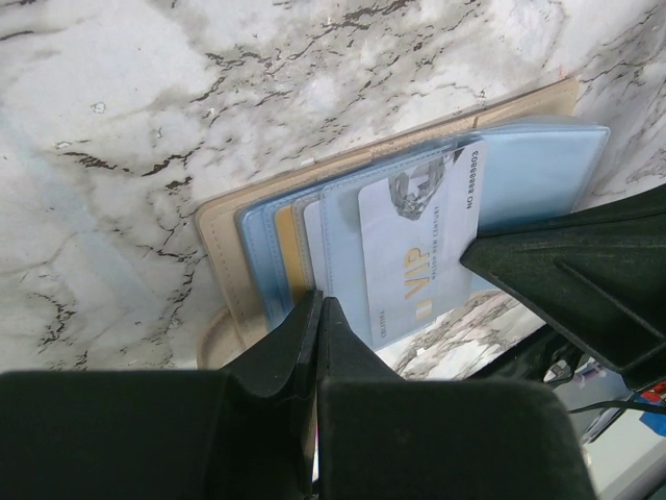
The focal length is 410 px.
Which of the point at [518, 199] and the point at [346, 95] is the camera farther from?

The point at [518, 199].

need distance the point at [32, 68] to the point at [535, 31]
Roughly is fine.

150 mm.

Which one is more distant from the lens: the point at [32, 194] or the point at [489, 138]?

The point at [489, 138].

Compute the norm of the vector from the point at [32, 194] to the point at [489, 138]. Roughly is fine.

137 mm.

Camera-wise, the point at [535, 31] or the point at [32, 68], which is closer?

The point at [32, 68].

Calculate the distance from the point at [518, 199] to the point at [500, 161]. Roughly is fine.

24 mm.

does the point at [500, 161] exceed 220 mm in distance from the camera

Nope.

